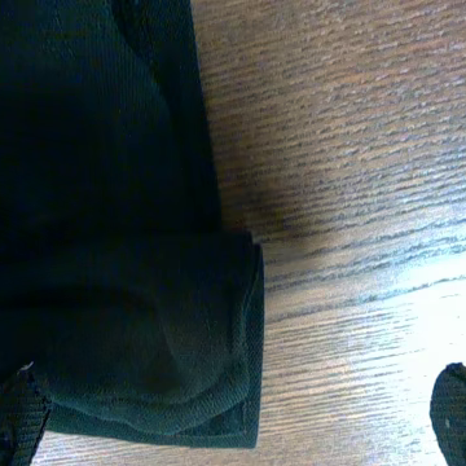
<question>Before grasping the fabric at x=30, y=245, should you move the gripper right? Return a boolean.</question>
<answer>false</answer>
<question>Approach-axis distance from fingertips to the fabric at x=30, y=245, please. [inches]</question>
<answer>1.8</answer>
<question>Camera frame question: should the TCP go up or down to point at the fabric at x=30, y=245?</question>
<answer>up</answer>
